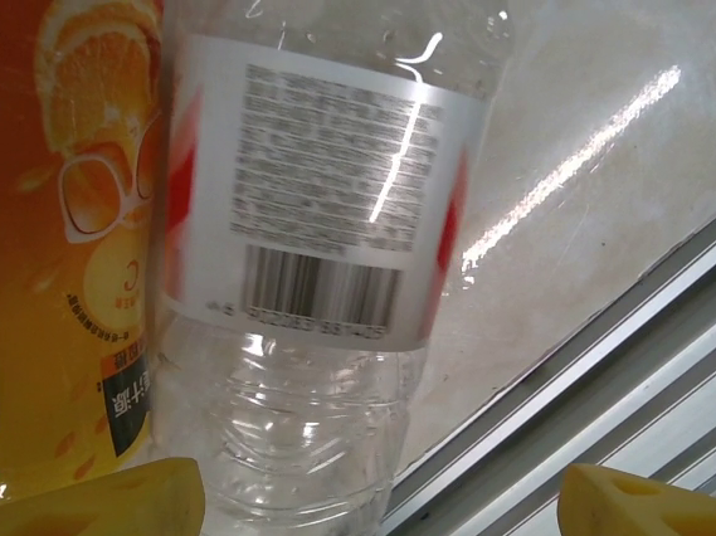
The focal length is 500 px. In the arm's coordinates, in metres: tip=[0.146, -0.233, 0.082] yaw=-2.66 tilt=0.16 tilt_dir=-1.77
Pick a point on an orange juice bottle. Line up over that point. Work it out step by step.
Orange juice bottle: pixel (72, 68)
Where the gripper would land: (359, 336)
Offset right in the image ≈ -0.053 m
Offset up in the image ≈ 0.074 m
Image right, in the arm's axes = (cos(yaw), sin(yaw)) = (cos(-2.66), sin(-2.66)) = (-0.886, -0.463)
Image up, in the arm's axes = (-sin(yaw), cos(yaw)) = (0.463, -0.886)
Move = offset right × image right + offset up × image up = -0.053 × (-0.886, -0.463) + 0.074 × (0.463, -0.886) = (0.081, -0.041) m
Goal = tip + move = (0.146, -0.233) + (0.081, -0.041) = (0.227, -0.274) m
Distance to move = √(0.081² + (-0.041)²) = 0.091 m
Lined up before moving (within 0.02 m)? 0.091 ≥ 0.02, so no
